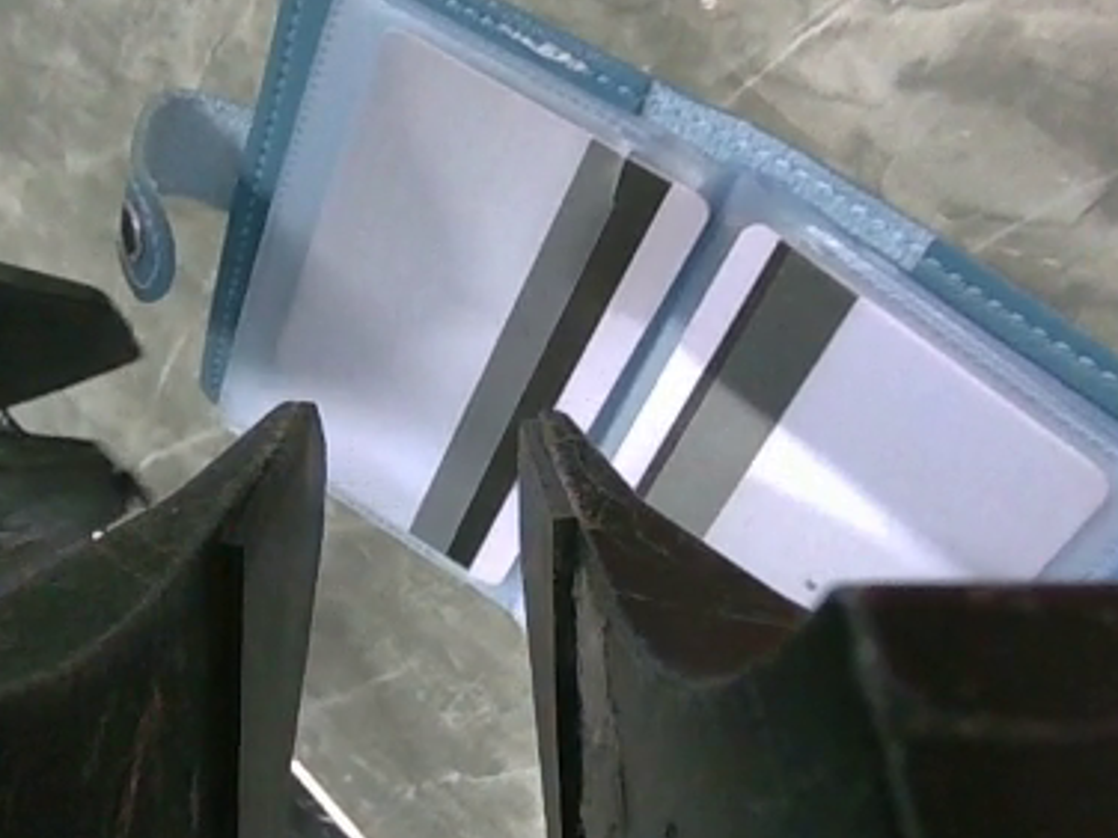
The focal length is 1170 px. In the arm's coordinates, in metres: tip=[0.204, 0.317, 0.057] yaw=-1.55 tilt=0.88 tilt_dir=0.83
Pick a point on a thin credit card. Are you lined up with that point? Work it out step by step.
Thin credit card: pixel (810, 435)
Spot straight below the gripper: (628, 328)
Gap right in the picture ≈ 0.030 m
Gap up in the picture ≈ -0.010 m
Picture right, in the arm's axes = (cos(yaw), sin(yaw)) = (cos(-1.55), sin(-1.55)) = (0.021, -1.000)
Picture up, in the arm's axes = (-sin(yaw), cos(yaw)) = (1.000, 0.021)
Move = gap right · picture right + gap up · picture up = 0.030 · (0.021, -1.000) + (-0.010) · (1.000, 0.021) = (-0.009, -0.030) m
Target = tip + move = (0.204, 0.317) + (-0.009, -0.030) = (0.195, 0.287) m
Distance to move = √((-0.009)² + (-0.030)²) = 0.031 m
Lined up (within 0.02 m)? 0.031 ≥ 0.02, so no
